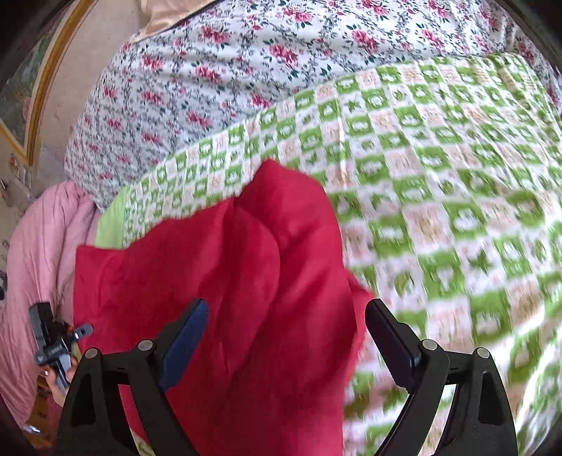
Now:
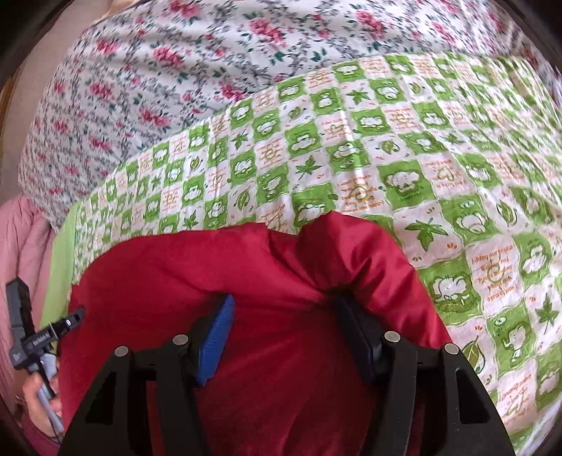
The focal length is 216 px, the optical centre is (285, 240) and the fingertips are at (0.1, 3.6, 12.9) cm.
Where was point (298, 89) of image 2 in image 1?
[309, 101]
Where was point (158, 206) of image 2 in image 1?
[206, 187]
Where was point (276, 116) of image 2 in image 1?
[293, 122]
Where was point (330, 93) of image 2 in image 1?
[332, 104]
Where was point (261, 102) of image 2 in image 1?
[282, 110]
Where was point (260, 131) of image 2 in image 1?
[281, 133]
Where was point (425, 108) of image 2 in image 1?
[404, 112]
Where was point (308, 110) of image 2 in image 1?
[316, 117]
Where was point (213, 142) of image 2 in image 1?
[248, 140]
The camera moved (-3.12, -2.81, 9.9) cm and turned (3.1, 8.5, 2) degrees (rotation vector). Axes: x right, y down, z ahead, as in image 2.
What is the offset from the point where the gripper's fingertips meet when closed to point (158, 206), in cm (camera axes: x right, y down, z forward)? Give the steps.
Match in image 1: (206, 187)
Lens distortion: too large to triangulate
Depth ~ 27.8 cm
Right of the camera ~ -18.7 cm
Down from the camera ~ -5.1 cm
Offset = (right, down, depth) - fingertips = (-18.7, -5.1, 27.8) - (0.1, 3.6, 12.9) = (-18.8, -8.7, 14.9) cm
Would closing now pinch that exact spot? no
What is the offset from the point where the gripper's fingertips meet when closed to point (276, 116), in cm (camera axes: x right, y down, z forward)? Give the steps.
Match in image 1: (293, 122)
Lens distortion: too large to triangulate
Depth ~ 24.0 cm
Right of the camera ~ -1.1 cm
Down from the camera ~ -15.7 cm
Offset = (right, down, depth) - fingertips = (-1.1, -15.7, 24.0) - (0.1, 3.6, 12.9) = (-1.2, -19.3, 11.1) cm
Would closing now pinch that exact spot? no
